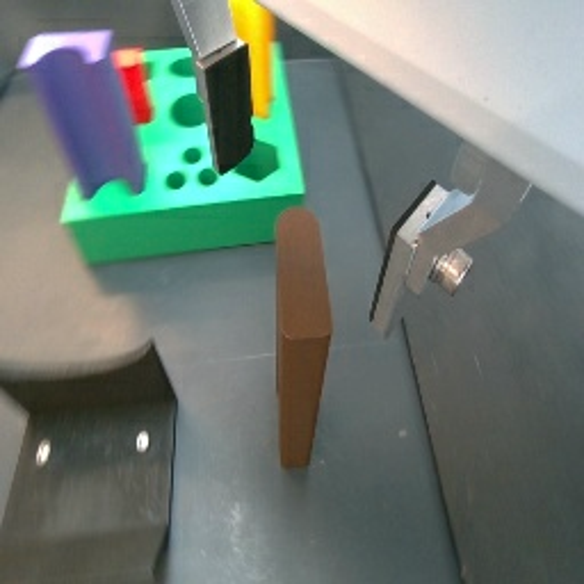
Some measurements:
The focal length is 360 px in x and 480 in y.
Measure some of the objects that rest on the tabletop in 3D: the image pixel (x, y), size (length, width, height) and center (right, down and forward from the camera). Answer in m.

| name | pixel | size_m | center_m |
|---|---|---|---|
| brown block | [304, 327] | [0.062, 0.025, 0.152] | [0.003, 0.037, 0.238] |

